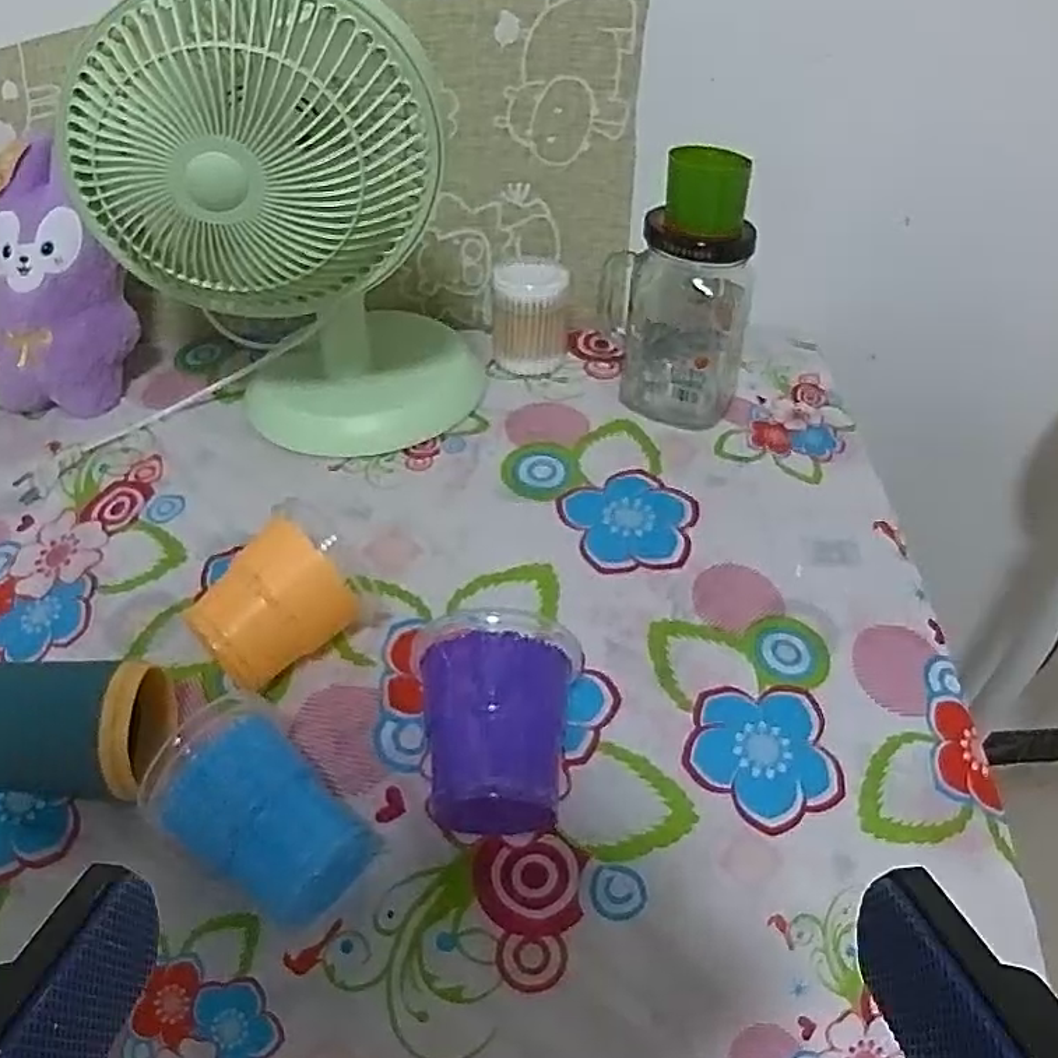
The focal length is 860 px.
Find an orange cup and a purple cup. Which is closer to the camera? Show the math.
Orange cup: pixel (284, 598), depth ≈ 40.2 cm
Purple cup: pixel (494, 674), depth ≈ 35.7 cm
Depths: 35.7 < 40.2
Answer: purple cup
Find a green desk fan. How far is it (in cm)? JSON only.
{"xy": [252, 132], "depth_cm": 35.5}
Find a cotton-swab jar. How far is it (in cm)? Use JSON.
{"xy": [524, 290], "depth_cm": 57.3}
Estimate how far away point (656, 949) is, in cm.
34.0
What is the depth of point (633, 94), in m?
0.531
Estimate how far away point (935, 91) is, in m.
0.503
